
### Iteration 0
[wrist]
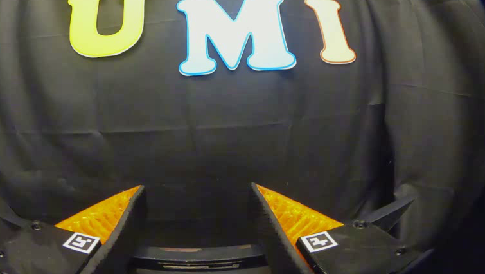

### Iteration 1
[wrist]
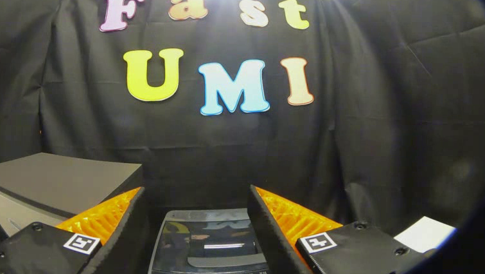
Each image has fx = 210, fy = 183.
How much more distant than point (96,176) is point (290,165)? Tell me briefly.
Depth-wise, point (290,165) exceeds point (96,176) by 29.1 inches.
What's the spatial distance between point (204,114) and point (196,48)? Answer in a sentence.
The vector from point (204,114) to point (196,48) has a length of 15.8 inches.
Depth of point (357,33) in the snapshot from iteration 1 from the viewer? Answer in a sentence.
The depth of point (357,33) in the snapshot from iteration 1 is 34.6 inches.
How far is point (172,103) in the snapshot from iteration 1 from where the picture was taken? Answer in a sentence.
From the lens, point (172,103) in the snapshot from iteration 1 is about 38.9 inches away.
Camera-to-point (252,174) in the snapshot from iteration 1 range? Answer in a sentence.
Point (252,174) in the snapshot from iteration 1 lies at roughly 42.7 inches from the camera.
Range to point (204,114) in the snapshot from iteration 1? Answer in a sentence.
The z-distance from the camera to point (204,114) in the snapshot from iteration 1 is 39.9 inches.
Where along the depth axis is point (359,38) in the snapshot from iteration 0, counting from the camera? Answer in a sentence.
The camera's distance to point (359,38) in the snapshot from iteration 0 comes out to 24.8 inches.
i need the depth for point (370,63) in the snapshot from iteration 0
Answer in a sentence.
Point (370,63) in the snapshot from iteration 0 is at a depth of 25.9 inches.
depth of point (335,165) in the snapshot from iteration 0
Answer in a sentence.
Point (335,165) in the snapshot from iteration 0 is at a depth of 28.3 inches.
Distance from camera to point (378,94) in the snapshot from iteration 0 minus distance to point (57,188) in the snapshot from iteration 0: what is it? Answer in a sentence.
Relative to the camera, point (378,94) in the snapshot from iteration 0 is deeper than point (57,188) in the snapshot from iteration 0 by 6.0 inches.
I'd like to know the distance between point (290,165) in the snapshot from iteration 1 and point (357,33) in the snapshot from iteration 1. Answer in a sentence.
From point (290,165) in the snapshot from iteration 1 to point (357,33) in the snapshot from iteration 1 it is 35.1 inches.
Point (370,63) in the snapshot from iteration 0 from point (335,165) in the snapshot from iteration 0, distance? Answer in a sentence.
The straight-line distance between point (370,63) in the snapshot from iteration 0 and point (335,165) in the snapshot from iteration 0 is 17.8 inches.
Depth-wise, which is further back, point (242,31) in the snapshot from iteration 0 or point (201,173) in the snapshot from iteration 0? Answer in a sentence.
Comparing point (201,173) in the snapshot from iteration 0 and point (242,31) in the snapshot from iteration 0, the more distant object is point (201,173) in the snapshot from iteration 0.
